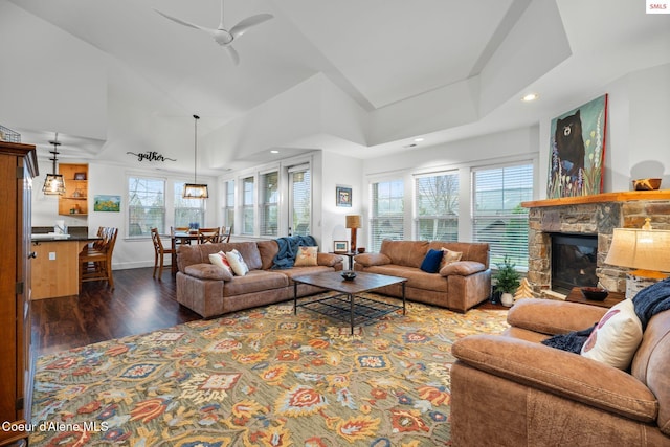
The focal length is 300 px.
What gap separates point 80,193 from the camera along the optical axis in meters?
7.13

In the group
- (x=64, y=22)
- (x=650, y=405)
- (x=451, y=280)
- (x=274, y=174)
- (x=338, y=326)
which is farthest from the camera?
(x=274, y=174)

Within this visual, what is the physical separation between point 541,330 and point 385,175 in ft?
15.1

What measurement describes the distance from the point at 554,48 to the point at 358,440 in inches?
137

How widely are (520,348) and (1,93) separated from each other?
23.2 ft

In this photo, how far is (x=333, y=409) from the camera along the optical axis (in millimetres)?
1909

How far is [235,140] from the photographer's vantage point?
6.81 metres

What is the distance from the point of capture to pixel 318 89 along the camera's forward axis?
4754 millimetres

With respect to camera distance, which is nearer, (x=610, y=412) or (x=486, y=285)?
(x=610, y=412)

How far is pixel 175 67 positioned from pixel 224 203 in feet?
13.6

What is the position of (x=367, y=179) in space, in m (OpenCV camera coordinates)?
(0.71, -0.94, 6.50)

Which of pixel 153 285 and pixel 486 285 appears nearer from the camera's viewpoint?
pixel 486 285

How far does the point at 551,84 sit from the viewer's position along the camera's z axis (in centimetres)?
313

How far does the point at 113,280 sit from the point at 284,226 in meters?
3.39

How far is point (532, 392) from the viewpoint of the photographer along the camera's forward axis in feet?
3.90

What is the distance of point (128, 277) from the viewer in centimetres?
631

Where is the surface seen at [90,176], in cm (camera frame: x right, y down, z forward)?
(-573, -111, 710)

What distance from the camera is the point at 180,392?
2109 mm

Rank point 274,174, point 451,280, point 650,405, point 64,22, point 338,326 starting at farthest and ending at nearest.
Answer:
point 274,174 → point 64,22 → point 451,280 → point 338,326 → point 650,405

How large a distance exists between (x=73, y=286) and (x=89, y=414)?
403 centimetres

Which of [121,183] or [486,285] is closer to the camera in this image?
[486,285]

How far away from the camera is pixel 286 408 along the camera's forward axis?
75.6 inches

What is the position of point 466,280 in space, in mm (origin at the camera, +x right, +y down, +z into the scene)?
(1687, 726, 3887)
